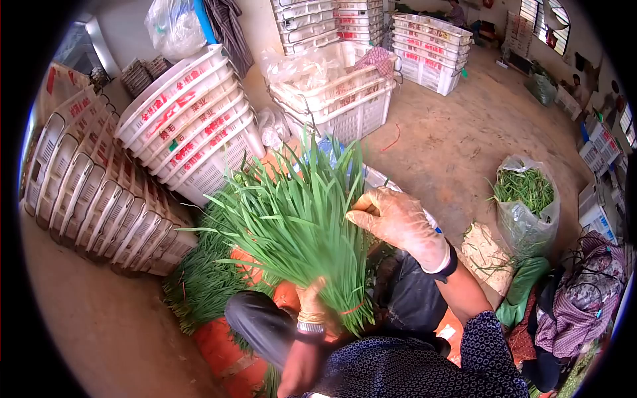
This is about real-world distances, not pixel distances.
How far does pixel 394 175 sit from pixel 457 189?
16.11 inches

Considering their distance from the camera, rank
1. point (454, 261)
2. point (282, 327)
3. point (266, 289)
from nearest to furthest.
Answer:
point (454, 261) < point (282, 327) < point (266, 289)

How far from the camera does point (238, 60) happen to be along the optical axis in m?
0.858

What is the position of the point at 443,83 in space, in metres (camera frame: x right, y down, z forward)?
(0.938, -0.973, 1.319)

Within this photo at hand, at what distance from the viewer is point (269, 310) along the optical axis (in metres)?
0.495

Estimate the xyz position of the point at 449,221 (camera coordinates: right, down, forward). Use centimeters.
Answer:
(63.4, 12.0, 96.2)

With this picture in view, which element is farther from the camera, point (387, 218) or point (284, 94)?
point (284, 94)

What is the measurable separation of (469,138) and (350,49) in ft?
3.465

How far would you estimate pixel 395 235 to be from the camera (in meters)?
0.289

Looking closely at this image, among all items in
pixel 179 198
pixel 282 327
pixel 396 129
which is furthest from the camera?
pixel 396 129

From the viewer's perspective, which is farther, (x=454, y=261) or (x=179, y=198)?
(x=179, y=198)

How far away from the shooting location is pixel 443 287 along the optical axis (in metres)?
0.300

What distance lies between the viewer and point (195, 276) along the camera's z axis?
0.840 m

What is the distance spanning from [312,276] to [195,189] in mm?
936

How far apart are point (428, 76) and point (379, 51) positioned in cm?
79.3

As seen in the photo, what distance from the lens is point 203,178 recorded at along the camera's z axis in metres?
0.966

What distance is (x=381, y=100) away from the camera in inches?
43.27

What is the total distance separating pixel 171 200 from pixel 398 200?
3.621 ft

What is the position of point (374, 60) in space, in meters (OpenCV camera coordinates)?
(0.239, -0.772, 0.925)

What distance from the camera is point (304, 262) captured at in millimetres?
381

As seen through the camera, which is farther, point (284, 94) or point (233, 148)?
point (233, 148)

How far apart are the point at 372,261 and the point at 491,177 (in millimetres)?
1038

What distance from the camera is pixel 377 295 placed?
0.755 m
